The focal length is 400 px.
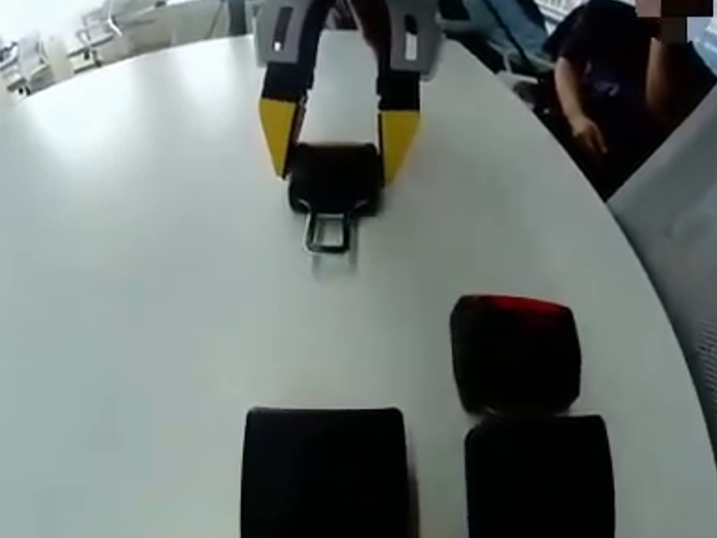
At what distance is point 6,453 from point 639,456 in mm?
293

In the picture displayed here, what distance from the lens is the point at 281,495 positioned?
89 millimetres

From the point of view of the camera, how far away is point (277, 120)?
7.86 inches

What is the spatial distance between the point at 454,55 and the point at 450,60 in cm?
3.8

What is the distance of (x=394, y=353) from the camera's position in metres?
0.159

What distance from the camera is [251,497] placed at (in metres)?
0.088

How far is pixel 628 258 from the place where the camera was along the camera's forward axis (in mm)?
223

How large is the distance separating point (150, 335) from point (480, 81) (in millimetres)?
429

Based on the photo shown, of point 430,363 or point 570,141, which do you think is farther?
point 570,141

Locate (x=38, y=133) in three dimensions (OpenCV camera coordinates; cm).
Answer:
(-36.9, -19.5, 34.2)

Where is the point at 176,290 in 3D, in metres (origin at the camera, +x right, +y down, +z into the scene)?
(-0.087, 0.008, 0.175)

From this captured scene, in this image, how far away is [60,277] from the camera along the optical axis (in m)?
0.180

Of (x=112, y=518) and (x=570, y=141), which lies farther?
(x=570, y=141)

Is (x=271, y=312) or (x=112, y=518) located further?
(x=271, y=312)

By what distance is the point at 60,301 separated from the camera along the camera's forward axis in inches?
6.60

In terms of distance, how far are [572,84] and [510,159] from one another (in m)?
0.776

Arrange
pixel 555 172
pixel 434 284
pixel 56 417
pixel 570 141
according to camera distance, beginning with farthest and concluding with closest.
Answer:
pixel 570 141 → pixel 555 172 → pixel 434 284 → pixel 56 417

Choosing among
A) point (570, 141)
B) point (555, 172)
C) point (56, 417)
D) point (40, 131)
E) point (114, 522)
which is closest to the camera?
point (114, 522)

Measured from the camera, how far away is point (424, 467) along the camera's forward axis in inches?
5.01

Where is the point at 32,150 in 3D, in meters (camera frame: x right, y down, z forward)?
(-0.338, -0.156, 0.307)

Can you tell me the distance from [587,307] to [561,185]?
0.118 metres

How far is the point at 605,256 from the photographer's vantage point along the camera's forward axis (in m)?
0.220

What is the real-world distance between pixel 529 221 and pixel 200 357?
0.661 ft
